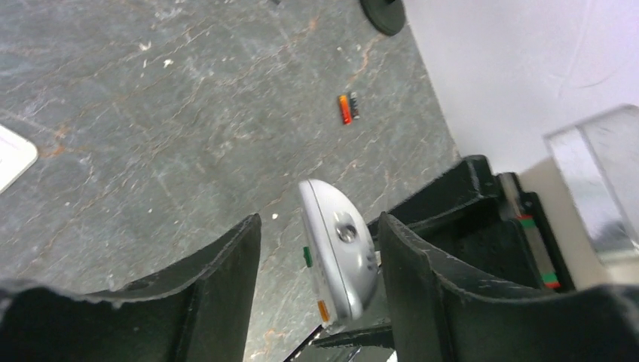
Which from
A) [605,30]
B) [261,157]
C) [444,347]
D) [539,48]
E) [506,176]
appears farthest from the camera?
[539,48]

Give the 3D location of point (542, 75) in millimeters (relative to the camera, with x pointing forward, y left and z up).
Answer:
(594, -404, 195)

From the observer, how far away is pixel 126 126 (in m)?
0.305

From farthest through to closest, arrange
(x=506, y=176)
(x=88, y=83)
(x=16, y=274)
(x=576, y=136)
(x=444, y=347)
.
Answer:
(x=88, y=83) > (x=16, y=274) > (x=506, y=176) > (x=576, y=136) > (x=444, y=347)

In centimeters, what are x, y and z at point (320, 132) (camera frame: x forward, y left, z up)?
(45.9, 0.6, 6.9)

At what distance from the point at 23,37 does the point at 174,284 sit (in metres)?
0.322

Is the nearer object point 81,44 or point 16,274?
point 16,274

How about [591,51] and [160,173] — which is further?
[591,51]

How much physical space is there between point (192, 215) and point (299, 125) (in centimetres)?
18.3

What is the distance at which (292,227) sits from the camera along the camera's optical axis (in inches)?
15.93

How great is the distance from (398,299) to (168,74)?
33.2 cm

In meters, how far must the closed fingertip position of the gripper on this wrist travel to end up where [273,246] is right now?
0.249

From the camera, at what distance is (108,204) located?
0.287 meters

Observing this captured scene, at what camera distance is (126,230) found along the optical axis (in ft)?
0.960

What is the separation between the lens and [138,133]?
311 millimetres

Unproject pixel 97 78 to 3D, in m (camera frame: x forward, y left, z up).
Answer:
(0.296, 0.209, 0.094)

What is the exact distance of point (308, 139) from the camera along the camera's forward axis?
44.3 cm

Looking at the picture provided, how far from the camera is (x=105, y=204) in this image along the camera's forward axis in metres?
0.285

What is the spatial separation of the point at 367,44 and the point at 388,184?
243mm

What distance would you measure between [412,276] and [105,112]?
0.317 metres

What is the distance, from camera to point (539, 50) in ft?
1.911

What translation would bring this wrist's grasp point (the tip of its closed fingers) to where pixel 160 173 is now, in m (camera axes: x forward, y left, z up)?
(0.169, 0.159, 0.028)

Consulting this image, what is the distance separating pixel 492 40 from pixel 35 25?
68.5 cm

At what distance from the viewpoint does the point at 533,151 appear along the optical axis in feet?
2.159

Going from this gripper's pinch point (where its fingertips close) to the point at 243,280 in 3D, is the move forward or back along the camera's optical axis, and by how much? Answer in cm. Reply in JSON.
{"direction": "back", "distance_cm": 3.6}

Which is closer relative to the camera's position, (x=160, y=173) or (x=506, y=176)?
(x=506, y=176)

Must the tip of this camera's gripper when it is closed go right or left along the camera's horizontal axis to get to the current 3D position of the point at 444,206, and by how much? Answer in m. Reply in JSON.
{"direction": "right", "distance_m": 0.060}
